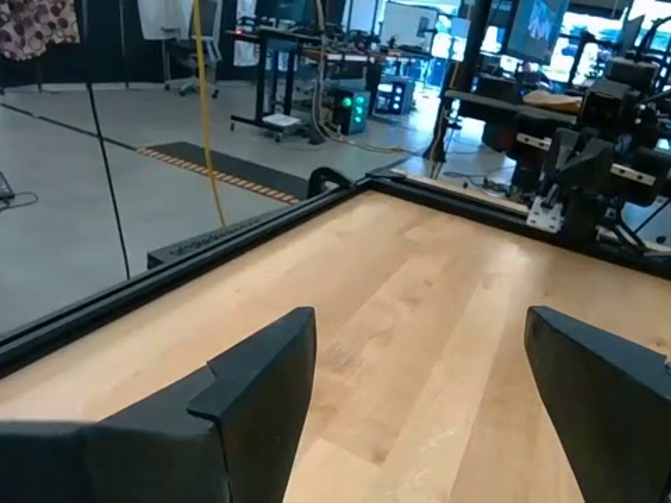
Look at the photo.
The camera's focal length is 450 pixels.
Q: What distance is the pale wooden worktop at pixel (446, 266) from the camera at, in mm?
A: ~580 mm
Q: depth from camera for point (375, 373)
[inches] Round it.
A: ~15 in
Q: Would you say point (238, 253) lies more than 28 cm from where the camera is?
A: yep
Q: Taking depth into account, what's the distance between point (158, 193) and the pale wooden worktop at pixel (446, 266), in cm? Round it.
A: ~279 cm
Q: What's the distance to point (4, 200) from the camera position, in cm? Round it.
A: ~268 cm
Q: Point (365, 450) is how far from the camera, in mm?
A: ~307 mm
